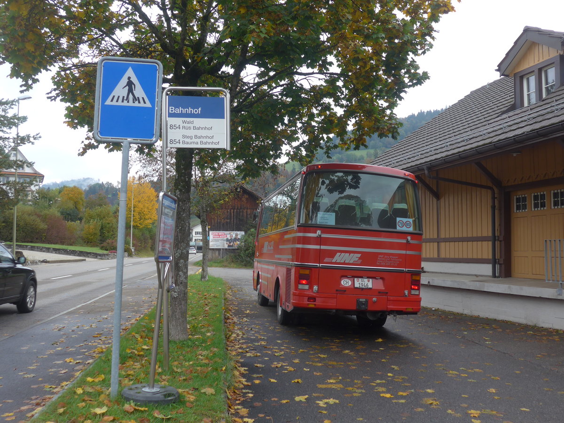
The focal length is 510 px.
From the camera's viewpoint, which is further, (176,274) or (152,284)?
(152,284)

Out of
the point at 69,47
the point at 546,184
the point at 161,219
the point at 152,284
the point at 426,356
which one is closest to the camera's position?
the point at 161,219

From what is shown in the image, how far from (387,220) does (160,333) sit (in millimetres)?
4265

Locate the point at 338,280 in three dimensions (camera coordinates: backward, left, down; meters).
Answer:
(-8.73, -0.96, 1.18)

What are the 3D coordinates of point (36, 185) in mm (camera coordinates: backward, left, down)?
(-41156, 19648, -2049)

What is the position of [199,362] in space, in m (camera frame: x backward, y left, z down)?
(-6.27, 1.01, 1.84)

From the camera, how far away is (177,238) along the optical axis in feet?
25.4

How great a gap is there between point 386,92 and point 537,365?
5051 mm

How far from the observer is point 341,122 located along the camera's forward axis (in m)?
10.3

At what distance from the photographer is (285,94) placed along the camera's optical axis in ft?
28.4

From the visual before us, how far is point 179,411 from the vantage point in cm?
447

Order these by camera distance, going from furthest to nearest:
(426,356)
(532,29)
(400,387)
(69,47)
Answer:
1. (532,29)
2. (69,47)
3. (426,356)
4. (400,387)

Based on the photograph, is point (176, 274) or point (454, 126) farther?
point (454, 126)

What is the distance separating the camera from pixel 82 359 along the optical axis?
7.02 m

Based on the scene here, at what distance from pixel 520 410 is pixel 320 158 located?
9.67 meters

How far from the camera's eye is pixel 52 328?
9.58 m

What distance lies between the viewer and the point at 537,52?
13781mm

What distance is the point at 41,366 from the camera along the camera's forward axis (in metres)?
6.58

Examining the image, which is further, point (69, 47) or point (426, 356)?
point (69, 47)

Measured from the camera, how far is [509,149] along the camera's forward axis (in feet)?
35.2

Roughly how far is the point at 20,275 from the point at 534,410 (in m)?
10.4

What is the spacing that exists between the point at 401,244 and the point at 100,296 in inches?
387

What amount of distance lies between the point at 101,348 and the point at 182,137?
3.55m
